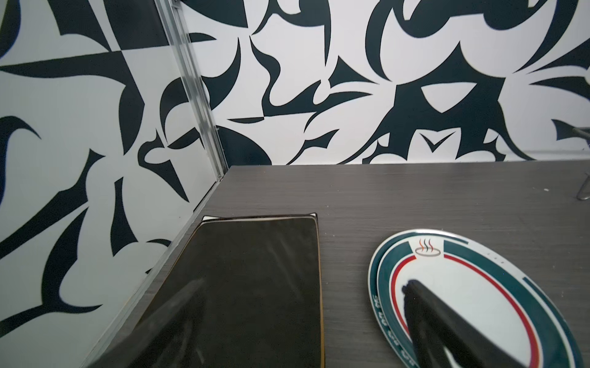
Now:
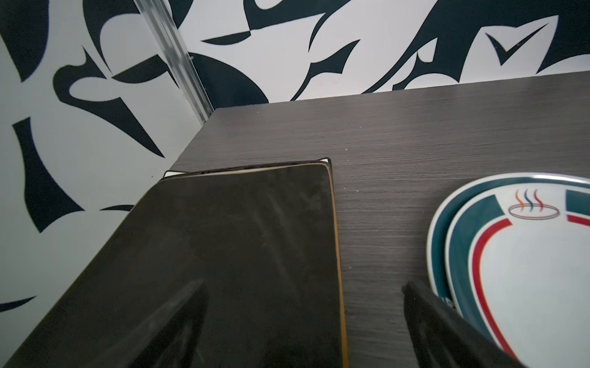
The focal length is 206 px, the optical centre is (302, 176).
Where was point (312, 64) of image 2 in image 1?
[305, 141]
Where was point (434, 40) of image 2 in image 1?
[388, 133]
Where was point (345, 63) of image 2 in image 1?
[329, 142]
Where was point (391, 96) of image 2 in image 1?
[360, 168]
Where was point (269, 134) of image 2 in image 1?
[273, 190]
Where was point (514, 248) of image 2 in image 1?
[416, 272]
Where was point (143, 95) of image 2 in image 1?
[183, 157]
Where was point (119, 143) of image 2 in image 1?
[165, 192]
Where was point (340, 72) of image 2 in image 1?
[325, 147]
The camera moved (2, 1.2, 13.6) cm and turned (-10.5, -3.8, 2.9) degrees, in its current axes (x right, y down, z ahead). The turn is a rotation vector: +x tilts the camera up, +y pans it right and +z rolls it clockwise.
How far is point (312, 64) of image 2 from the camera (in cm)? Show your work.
In image 1: (305, 141)
Lens distortion: small, but non-square pixels can throw off triangulation
Depth by eye ~ 40.9 cm
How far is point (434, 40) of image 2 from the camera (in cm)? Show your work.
In image 1: (388, 133)
Lens distortion: small, but non-square pixels can throw off triangulation
Depth by eye ~ 36.0 cm
